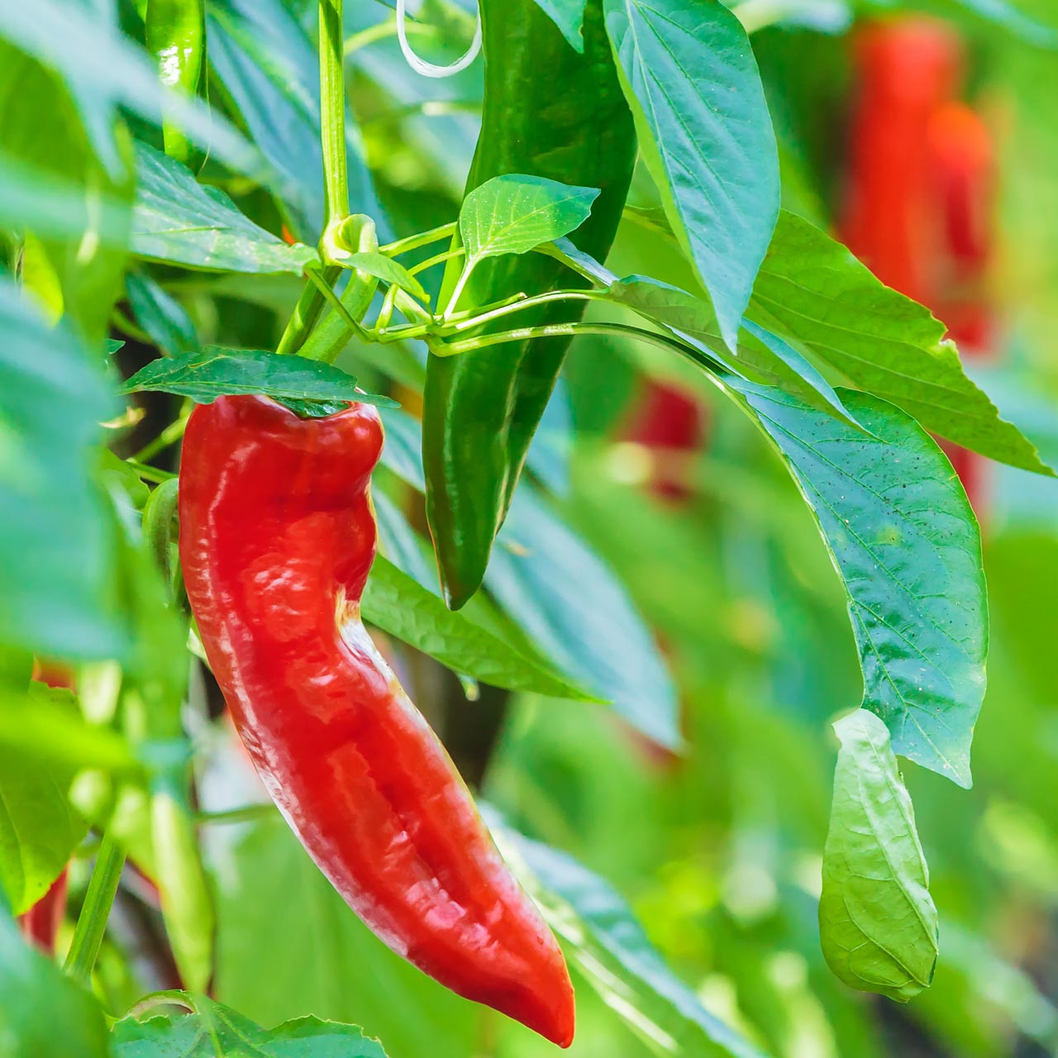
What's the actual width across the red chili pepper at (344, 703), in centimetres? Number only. 3.8
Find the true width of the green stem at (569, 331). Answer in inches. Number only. 0.1
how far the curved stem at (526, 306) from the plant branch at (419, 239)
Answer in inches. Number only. 1.2
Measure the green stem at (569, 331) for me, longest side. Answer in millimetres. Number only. 66
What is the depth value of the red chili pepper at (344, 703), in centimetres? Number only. 49.2
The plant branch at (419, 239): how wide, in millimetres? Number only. 3
